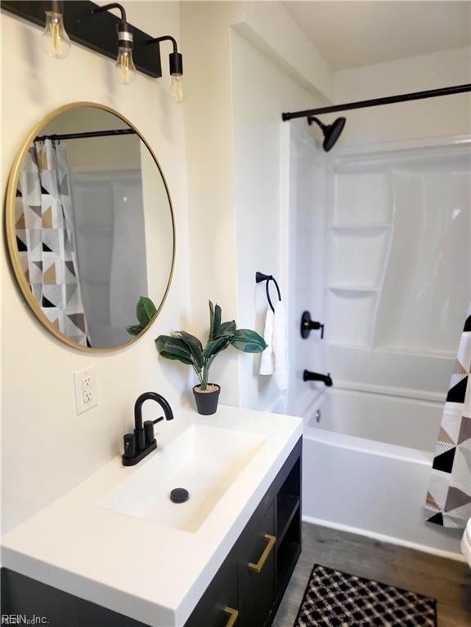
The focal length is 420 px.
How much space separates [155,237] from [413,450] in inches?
61.4

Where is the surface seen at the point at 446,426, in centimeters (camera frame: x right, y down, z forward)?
(92, 50, 186)

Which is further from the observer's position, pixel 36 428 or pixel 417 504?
pixel 417 504

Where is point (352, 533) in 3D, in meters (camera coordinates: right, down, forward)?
(0.59, 1.10, 2.12)

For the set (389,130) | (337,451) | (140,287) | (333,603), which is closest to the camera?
(140,287)

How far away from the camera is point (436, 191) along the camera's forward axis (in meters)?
2.57

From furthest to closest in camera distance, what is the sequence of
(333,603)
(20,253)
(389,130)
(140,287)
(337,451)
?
(389,130)
(337,451)
(333,603)
(140,287)
(20,253)

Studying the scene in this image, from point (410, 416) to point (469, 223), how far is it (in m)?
1.24

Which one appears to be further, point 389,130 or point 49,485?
point 389,130

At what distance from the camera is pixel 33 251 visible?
1057mm

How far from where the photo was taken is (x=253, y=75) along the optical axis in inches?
67.4

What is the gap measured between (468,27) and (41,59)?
208 centimetres

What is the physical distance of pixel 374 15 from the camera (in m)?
1.91

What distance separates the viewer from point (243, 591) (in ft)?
3.88

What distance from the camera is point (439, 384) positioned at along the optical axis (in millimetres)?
2666

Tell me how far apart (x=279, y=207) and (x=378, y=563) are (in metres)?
1.72

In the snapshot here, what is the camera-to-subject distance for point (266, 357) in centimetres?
182

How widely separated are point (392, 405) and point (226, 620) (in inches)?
77.6

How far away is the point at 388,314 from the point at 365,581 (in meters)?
1.55

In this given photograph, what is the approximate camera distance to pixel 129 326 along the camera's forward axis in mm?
1398

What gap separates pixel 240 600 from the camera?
3.84 ft

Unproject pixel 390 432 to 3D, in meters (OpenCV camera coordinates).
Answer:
(1.01, 0.77, 2.76)

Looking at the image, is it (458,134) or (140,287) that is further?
(458,134)
